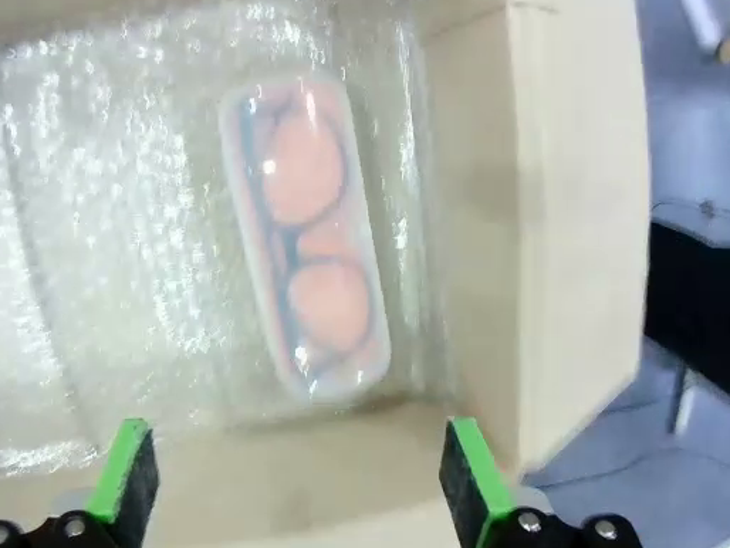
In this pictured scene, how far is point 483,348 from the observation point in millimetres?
240

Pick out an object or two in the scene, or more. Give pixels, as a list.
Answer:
- pale pink glasses case [308,242]

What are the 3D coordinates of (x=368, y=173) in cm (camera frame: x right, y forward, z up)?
(0.2, 25.5, 5.0)

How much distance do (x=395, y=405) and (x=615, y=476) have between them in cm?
171.2

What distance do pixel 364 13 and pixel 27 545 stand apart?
25.3 centimetres

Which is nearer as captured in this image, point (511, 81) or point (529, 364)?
point (511, 81)

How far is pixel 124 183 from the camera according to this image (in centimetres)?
23.3

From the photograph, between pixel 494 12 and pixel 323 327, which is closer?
pixel 494 12

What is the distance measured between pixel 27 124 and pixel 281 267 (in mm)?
151

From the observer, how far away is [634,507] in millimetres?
1688

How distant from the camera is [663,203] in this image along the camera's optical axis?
1444mm

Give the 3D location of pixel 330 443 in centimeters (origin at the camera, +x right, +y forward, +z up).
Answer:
(-1.9, 27.3, -9.4)

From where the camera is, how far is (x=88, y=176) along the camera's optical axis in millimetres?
227

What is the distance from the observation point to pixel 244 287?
0.260 metres

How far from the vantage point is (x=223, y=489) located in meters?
0.242

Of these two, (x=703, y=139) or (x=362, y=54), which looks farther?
(x=703, y=139)

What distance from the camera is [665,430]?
1.613 metres

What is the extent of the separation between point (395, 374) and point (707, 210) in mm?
1721
